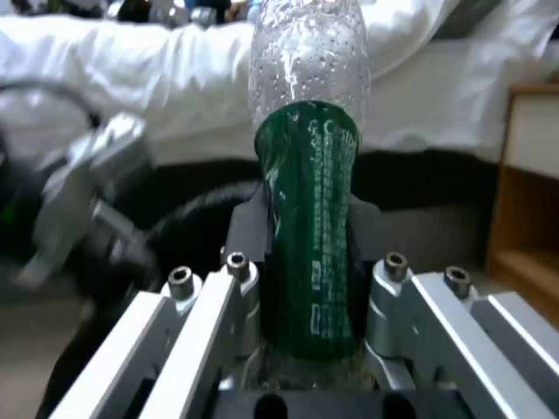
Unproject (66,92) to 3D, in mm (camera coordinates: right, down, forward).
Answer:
(-425, -177, 561)

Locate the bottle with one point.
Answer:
[309,233]

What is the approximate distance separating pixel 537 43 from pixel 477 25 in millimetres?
157

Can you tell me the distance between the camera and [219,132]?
24.49 inches

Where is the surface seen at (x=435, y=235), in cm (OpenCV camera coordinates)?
(46.5, 5.7, 83.8)

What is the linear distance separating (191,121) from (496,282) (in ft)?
2.986

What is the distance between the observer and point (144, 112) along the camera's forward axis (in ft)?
1.924

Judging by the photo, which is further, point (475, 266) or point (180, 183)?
point (475, 266)

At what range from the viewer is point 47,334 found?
70.8cm

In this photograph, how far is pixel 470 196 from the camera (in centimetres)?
82.2

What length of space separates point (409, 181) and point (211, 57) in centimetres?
56.1

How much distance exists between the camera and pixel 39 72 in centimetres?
54.8

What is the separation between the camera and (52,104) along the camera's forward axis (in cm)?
55.7

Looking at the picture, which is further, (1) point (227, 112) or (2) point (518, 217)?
(2) point (518, 217)

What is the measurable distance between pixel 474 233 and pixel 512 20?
0.460 meters

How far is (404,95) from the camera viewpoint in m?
0.692

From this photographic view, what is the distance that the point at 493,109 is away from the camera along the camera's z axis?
0.737 m
